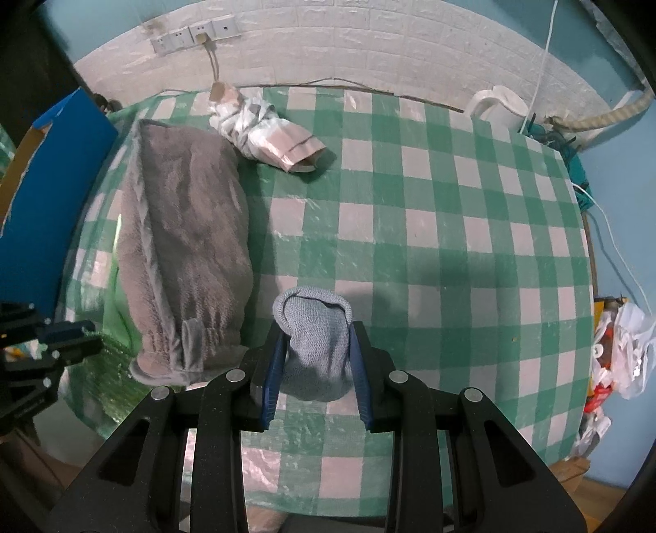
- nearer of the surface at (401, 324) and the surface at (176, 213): The surface at (176, 213)
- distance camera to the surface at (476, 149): 22.0 centimetres
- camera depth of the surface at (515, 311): 18.2 centimetres
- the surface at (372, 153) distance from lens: 22.5 centimetres
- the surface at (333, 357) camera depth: 10.5 centimetres
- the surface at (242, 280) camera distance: 16.8 centimetres
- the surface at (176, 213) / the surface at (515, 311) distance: 29.1 centimetres
